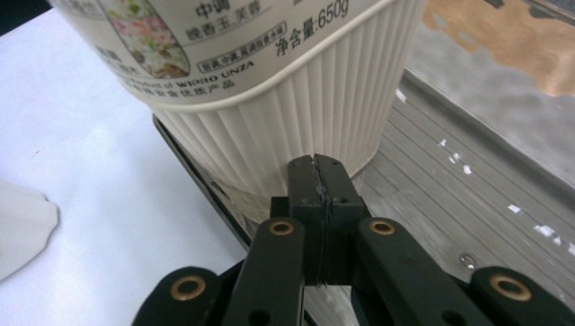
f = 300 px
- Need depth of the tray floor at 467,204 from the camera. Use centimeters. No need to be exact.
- 16 cm from the camera.
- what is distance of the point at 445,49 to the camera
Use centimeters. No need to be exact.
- Somewhere near 17 cm.
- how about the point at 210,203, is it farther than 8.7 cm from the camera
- Yes
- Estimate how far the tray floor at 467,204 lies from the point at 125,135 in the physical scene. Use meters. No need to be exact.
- Straight line: 0.23 m.
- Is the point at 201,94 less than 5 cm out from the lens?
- No
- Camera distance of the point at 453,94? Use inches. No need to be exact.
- It's roughly 7 in from the lens.
